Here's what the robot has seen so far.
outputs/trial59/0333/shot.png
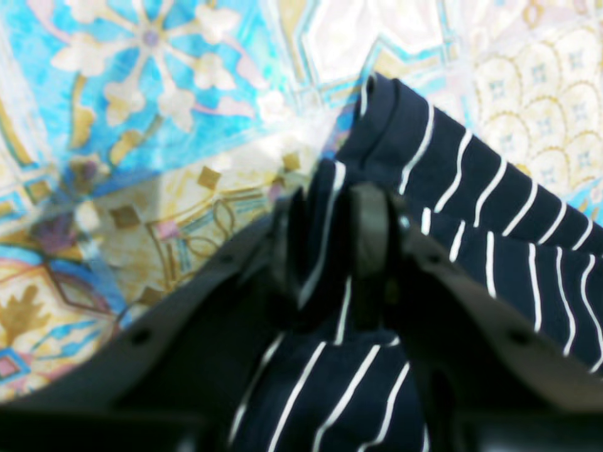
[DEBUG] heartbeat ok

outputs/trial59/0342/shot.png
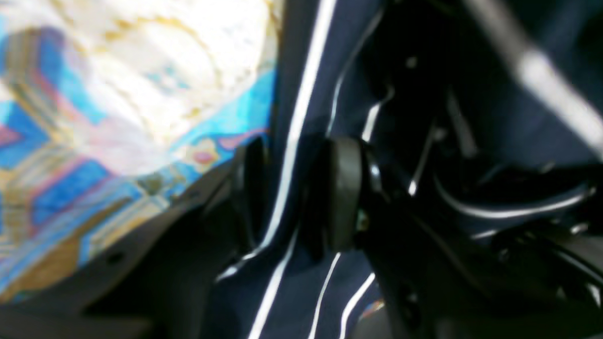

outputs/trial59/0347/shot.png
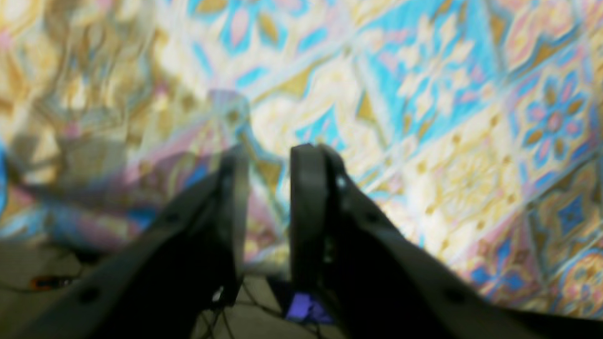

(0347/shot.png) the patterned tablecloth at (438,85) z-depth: 22.3 cm
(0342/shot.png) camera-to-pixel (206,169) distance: 10.0 cm
